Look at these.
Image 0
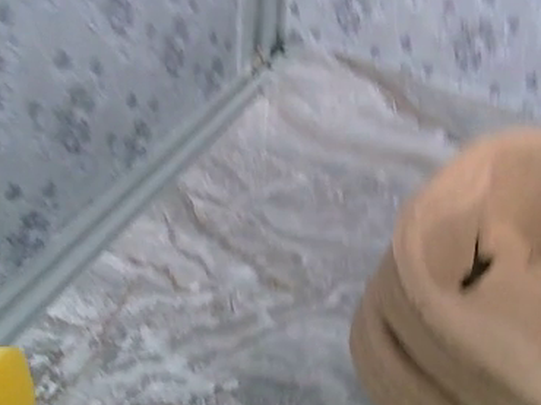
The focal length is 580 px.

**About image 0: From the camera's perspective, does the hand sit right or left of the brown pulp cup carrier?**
Left

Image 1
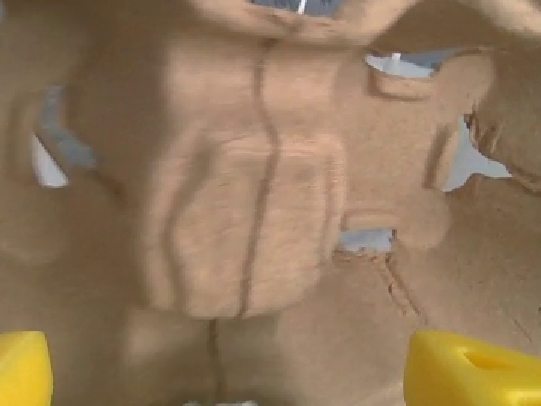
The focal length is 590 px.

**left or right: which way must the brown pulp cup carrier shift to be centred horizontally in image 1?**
Right

